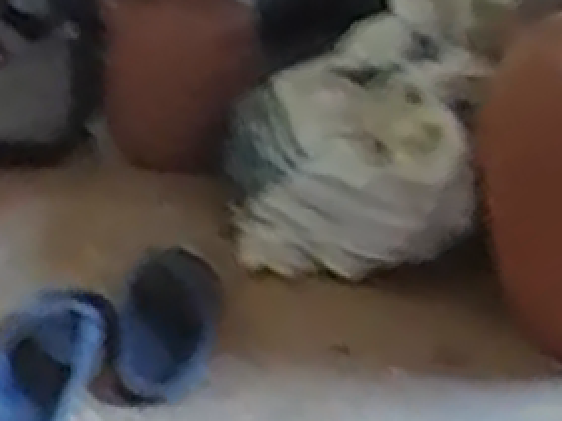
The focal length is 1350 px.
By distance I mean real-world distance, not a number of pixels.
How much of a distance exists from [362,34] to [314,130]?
158 mm

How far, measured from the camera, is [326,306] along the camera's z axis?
141.9 centimetres

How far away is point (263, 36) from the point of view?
178.0 centimetres

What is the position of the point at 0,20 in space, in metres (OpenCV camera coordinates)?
(-0.334, -0.226, 1.584)

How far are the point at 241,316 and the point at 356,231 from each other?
0.156 meters

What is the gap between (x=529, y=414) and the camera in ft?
4.152

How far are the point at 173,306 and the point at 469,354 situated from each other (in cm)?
32.9

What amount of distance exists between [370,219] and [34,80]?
57.2cm

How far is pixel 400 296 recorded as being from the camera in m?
1.425

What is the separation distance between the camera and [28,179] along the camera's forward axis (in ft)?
5.429

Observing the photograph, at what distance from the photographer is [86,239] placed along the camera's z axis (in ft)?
5.259

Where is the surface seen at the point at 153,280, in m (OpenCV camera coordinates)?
(-0.143, 0.079, 1.513)

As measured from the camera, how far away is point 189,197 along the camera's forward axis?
1632mm

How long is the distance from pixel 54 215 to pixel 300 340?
410 millimetres

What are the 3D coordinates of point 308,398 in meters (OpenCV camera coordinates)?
(0.026, 0.181, 1.321)

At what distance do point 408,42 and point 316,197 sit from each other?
0.643 ft

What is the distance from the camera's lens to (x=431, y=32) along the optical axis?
4.797ft

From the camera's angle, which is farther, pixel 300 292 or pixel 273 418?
pixel 300 292

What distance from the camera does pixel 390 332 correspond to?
4.537 feet
